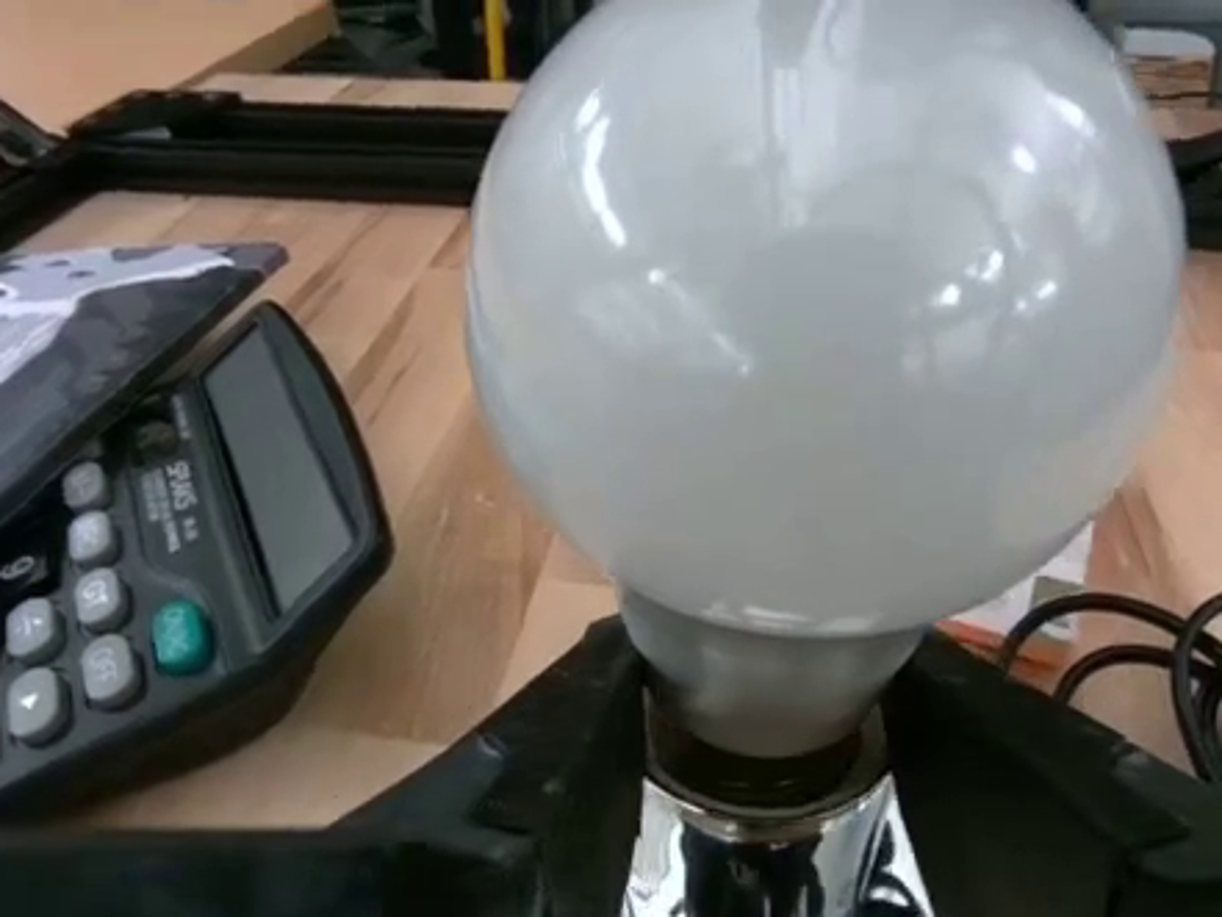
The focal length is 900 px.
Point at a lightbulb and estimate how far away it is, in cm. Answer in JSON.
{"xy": [829, 306], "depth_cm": 5.6}
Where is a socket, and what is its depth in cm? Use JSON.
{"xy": [749, 887], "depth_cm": 10.2}
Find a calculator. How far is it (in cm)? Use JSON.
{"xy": [67, 580], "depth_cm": 19.8}
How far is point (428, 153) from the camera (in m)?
0.40
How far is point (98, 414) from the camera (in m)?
0.23
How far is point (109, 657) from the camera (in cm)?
17.5
